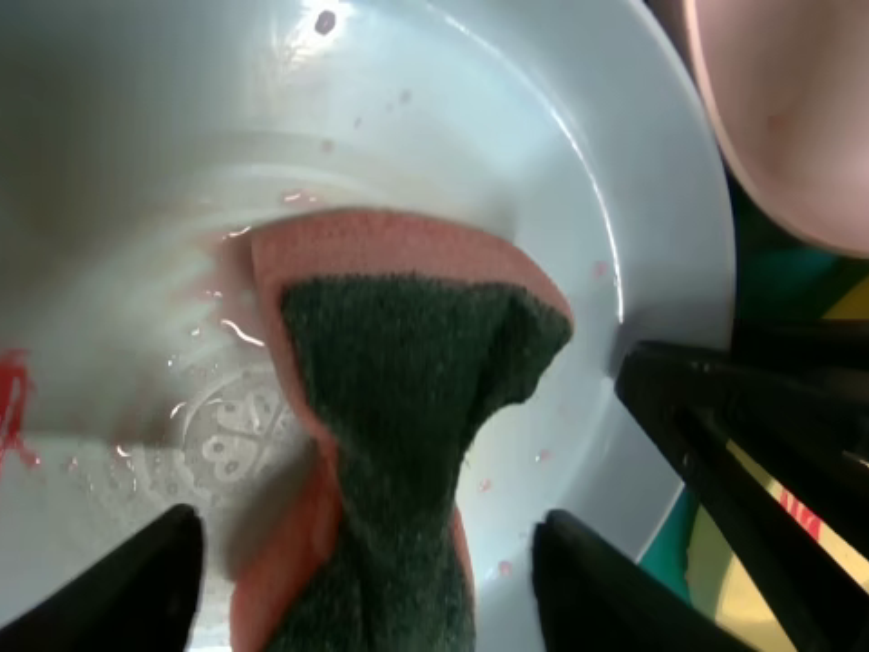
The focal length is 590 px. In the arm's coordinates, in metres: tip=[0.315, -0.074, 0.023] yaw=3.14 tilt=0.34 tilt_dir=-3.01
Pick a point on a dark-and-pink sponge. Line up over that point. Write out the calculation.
Dark-and-pink sponge: pixel (404, 399)
Spot straight below the gripper: (363, 535)
Offset right in the picture ≈ 0.005 m
Offset up in the picture ≈ 0.027 m
Picture right, in the arm's axes = (cos(yaw), sin(yaw)) = (cos(3.14), sin(3.14)) = (-1.000, 0.002)
Picture up, in the arm's axes = (-sin(yaw), cos(yaw)) = (-0.002, -1.000)
Move = offset right * picture right + offset up * picture up = 0.005 * (-1.000, 0.002) + 0.027 * (-0.002, -1.000) = (-0.005, -0.027) m
Goal = tip + move = (0.315, -0.074) + (-0.005, -0.027) = (0.310, -0.101) m
Length of the move = sqrt((-0.005)^2 + (-0.027)^2) = 0.027 m
Already lined up (within 0.02 m)? 0.027 >= 0.02, so no
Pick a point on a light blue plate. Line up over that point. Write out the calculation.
Light blue plate: pixel (60, 216)
Spot straight below the gripper: (363, 535)
Offset right in the picture ≈ -0.039 m
Offset up in the picture ≈ 0.049 m
Picture right, in the arm's axes = (cos(yaw), sin(yaw)) = (cos(3.14), sin(3.14)) = (-1.000, 0.002)
Picture up, in the arm's axes = (-sin(yaw), cos(yaw)) = (-0.002, -1.000)
Move = offset right * picture right + offset up * picture up = -0.039 * (-1.000, 0.002) + 0.049 * (-0.002, -1.000) = (0.039, -0.049) m
Goal = tip + move = (0.315, -0.074) + (0.039, -0.049) = (0.354, -0.123) m
Length of the move = sqrt(0.039^2 + (-0.049)^2) = 0.063 m
Already lined up (within 0.02 m)? 0.063 >= 0.02, so no
